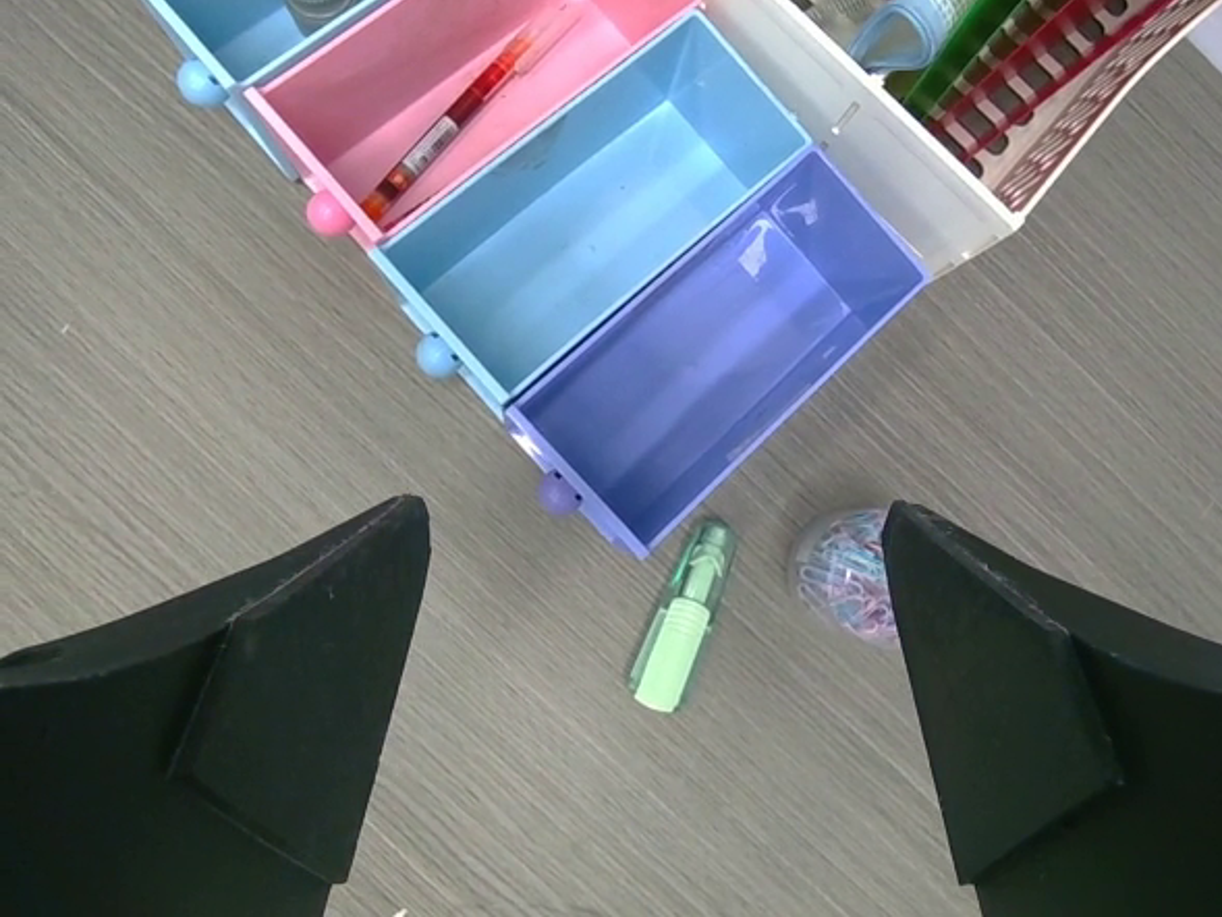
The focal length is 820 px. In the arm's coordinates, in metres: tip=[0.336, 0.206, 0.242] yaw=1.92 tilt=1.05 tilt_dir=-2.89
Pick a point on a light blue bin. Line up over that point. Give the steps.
Light blue bin: at (536, 252)
Where the gripper would land: (576, 539)
Error right in the picture ≈ -0.024 m
Error up in the picture ≈ 0.130 m
Picture right, in the arm's axes = (cos(yaw), sin(yaw)) = (cos(1.92), sin(1.92)) = (-0.342, 0.940)
Picture up, in the arm's axes = (-sin(yaw), cos(yaw)) = (-0.940, -0.342)
Move = error right * picture right + error up * picture up = -0.024 * (-0.342, 0.940) + 0.130 * (-0.940, -0.342) = (-0.114, -0.067) m
Target = tip + move = (0.336, 0.206) + (-0.114, -0.067) = (0.222, 0.139) m
Distance to move = sqrt((-0.114)^2 + (-0.067)^2) = 0.132 m
Lined up to begin with (within 0.02 m)? 0.132 >= 0.02, so no
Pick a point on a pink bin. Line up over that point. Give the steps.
Pink bin: at (347, 108)
Where the gripper would land: (576, 539)
Error right in the picture ≈ -0.106 m
Error up in the picture ≈ 0.178 m
Picture right, in the arm's axes = (cos(yaw), sin(yaw)) = (cos(1.92), sin(1.92)) = (-0.342, 0.940)
Picture up, in the arm's axes = (-sin(yaw), cos(yaw)) = (-0.940, -0.342)
Move = error right * picture right + error up * picture up = -0.106 * (-0.342, 0.940) + 0.178 * (-0.940, -0.342) = (-0.131, -0.161) m
Target = tip + move = (0.336, 0.206) + (-0.131, -0.161) = (0.205, 0.045) m
Distance to move = sqrt((-0.131)^2 + (-0.161)^2) = 0.208 m
Lined up to begin with (within 0.02 m)? 0.208 >= 0.02, so no
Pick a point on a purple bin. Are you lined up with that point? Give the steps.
Purple bin: at (675, 388)
Where the gripper would land: (576, 539)
Error right in the picture ≈ 0.042 m
Error up in the picture ≈ 0.070 m
Picture right, in the arm's axes = (cos(yaw), sin(yaw)) = (cos(1.92), sin(1.92)) = (-0.342, 0.940)
Picture up, in the arm's axes = (-sin(yaw), cos(yaw)) = (-0.940, -0.342)
Move = error right * picture right + error up * picture up = 0.042 * (-0.342, 0.940) + 0.070 * (-0.940, -0.342) = (-0.080, 0.016) m
Target = tip + move = (0.336, 0.206) + (-0.080, 0.016) = (0.256, 0.222) m
Distance to move = sqrt((-0.080)^2 + 0.016^2) = 0.082 m
Lined up (within 0.02 m)? 0.082 >= 0.02, so no
